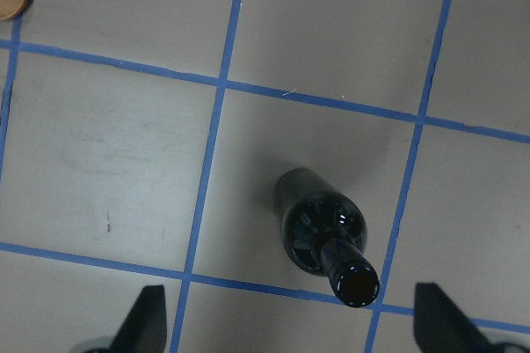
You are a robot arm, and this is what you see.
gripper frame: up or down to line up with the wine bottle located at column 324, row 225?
down

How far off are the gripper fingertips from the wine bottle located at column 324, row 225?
0.164 metres

